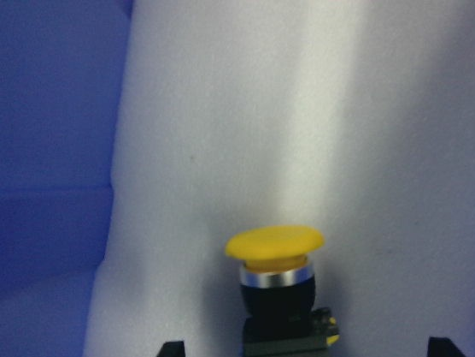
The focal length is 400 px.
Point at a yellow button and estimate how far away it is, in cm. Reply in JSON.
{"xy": [276, 247], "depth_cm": 14.8}
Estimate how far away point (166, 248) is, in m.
0.176
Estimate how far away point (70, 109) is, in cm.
13.7
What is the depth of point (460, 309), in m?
0.177
